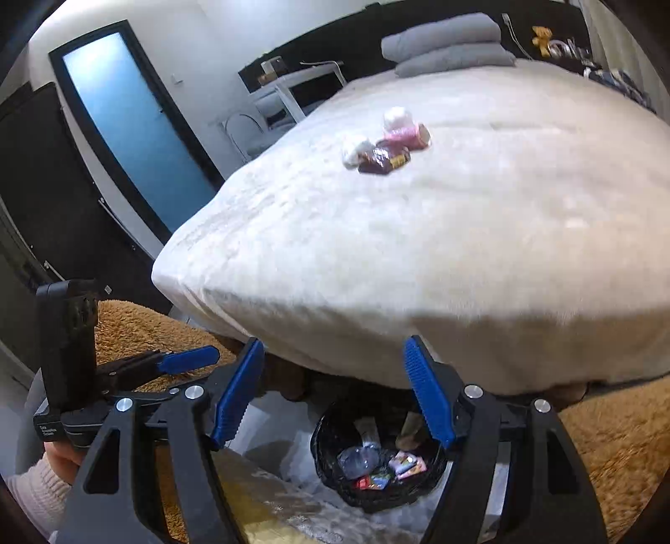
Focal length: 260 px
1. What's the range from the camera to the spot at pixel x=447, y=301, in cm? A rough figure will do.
18 cm.
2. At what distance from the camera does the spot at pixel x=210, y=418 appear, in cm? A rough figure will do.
7 cm.
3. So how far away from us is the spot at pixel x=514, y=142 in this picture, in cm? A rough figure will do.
23 cm.
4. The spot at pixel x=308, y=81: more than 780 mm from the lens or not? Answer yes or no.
Yes.
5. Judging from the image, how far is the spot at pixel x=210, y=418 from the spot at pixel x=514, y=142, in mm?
388 mm.
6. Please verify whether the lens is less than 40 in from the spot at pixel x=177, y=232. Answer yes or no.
Yes.
